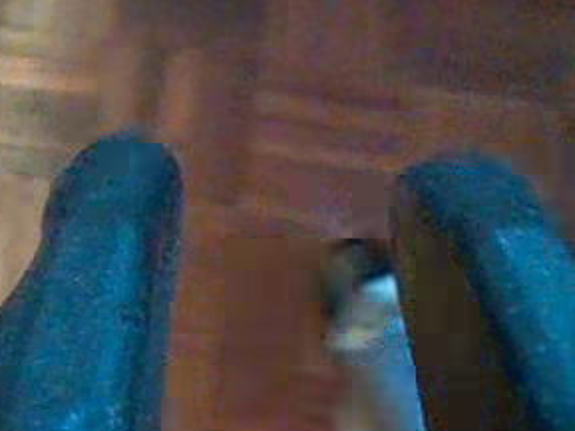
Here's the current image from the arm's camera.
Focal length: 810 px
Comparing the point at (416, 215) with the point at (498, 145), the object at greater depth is the point at (498, 145).
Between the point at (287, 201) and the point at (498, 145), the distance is 182 mm.
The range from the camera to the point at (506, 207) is 83 mm.
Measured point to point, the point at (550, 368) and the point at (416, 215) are 35 mm apart.
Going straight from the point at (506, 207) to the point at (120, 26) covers 625 mm.
